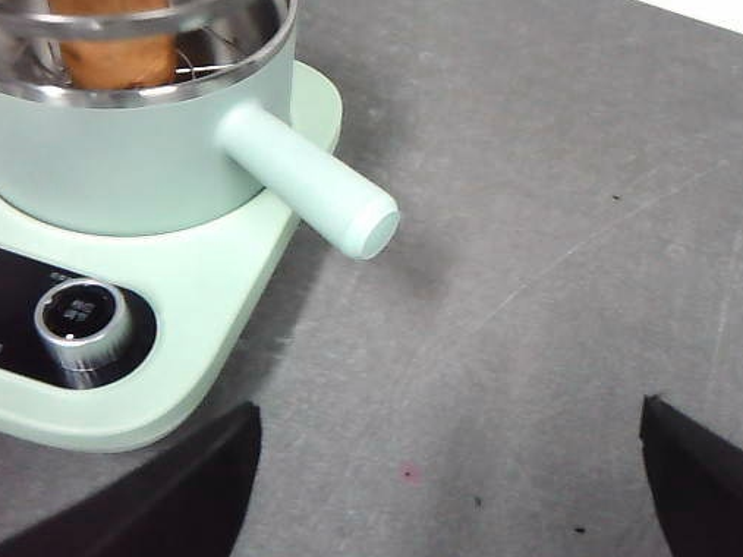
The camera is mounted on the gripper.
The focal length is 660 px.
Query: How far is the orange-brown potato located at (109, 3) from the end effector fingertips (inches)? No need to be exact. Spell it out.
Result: ten inches
